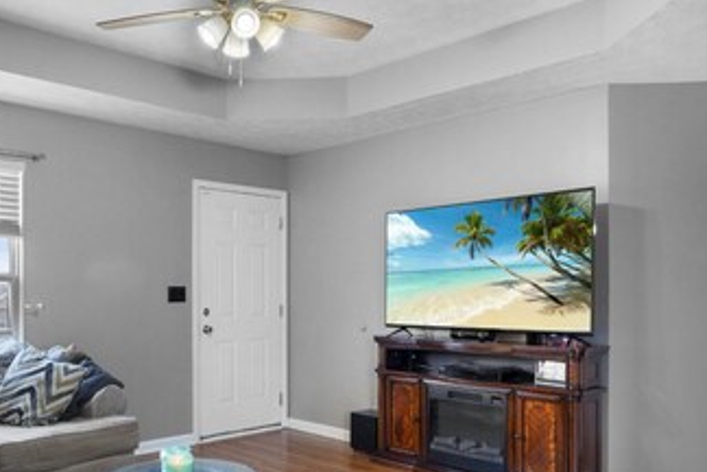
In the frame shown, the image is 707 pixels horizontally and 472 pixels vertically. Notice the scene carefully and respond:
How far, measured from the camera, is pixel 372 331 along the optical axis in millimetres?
5465

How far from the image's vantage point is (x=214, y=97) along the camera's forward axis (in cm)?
480

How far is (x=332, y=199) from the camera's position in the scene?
19.1 ft

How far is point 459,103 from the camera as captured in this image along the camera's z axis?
4.76 metres

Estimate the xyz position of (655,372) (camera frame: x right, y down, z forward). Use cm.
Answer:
(176, 84, 436)

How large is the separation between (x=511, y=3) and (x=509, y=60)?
0.37m

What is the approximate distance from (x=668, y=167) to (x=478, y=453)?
6.85 ft

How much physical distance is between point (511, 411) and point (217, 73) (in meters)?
3.00

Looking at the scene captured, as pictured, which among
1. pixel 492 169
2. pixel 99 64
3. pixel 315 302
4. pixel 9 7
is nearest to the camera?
pixel 9 7

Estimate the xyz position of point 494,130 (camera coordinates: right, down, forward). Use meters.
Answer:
(0.92, -0.71, 4.91)

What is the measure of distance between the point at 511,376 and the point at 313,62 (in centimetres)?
244

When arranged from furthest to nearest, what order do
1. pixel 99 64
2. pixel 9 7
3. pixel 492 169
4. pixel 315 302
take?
pixel 315 302 > pixel 492 169 > pixel 99 64 > pixel 9 7

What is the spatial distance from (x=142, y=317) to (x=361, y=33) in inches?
108

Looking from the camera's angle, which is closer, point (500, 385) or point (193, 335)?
point (500, 385)

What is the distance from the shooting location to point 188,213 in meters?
5.23

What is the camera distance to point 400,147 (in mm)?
5407

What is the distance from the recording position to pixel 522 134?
15.7ft

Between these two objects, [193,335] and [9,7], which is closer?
[9,7]

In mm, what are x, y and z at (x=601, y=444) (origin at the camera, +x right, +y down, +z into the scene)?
(1460, 1280, 4309)

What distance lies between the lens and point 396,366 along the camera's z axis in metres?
4.95

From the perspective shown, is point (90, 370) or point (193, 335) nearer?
point (90, 370)

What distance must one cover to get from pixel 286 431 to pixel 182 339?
4.52 ft

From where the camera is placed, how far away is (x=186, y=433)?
5.06m
